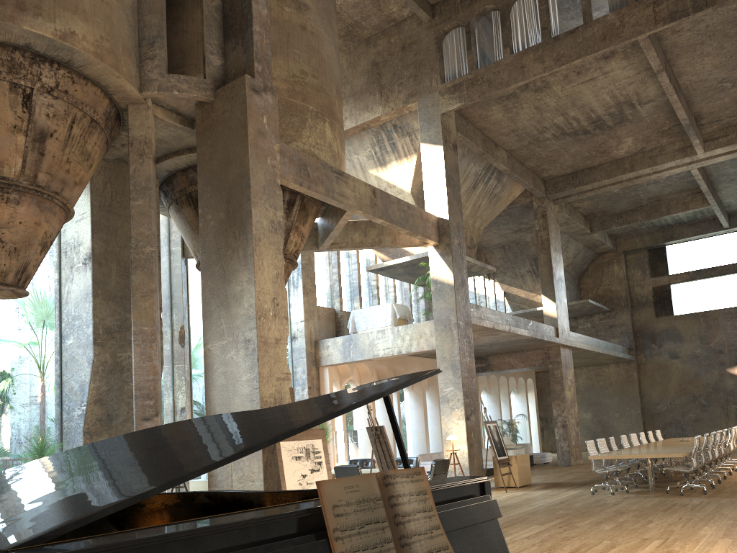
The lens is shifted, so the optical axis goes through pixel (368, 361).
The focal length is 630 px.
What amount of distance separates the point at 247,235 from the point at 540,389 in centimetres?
2384

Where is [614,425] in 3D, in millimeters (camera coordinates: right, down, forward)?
(10886, 2826, 28015)

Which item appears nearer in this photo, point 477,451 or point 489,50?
point 477,451

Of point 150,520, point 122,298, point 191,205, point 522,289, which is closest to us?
point 150,520

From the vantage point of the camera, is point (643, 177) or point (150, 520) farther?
point (643, 177)

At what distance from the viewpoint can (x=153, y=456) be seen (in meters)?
1.54

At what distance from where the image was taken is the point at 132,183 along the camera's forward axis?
29.3 ft

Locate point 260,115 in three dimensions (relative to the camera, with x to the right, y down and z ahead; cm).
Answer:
(-152, -347, 891)

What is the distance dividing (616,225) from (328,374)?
1439cm

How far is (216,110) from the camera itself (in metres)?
9.09

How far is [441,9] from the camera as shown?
15036 millimetres

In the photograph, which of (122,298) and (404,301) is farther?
(404,301)

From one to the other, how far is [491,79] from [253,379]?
9.74 meters

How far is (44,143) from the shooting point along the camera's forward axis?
8198 millimetres

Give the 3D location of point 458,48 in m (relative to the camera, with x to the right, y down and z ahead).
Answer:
(2.16, -7.49, 15.11)

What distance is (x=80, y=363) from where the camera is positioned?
1044 cm

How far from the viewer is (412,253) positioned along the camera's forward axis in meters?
18.2

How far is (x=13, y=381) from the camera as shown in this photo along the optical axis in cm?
4097

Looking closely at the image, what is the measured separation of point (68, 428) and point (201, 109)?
5.59m

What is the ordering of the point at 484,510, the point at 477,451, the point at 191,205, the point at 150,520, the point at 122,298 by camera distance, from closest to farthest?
the point at 484,510, the point at 150,520, the point at 122,298, the point at 191,205, the point at 477,451

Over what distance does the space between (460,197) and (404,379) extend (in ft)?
46.2

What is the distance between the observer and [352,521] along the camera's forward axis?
4.42 ft

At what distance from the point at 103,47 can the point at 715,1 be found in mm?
10657
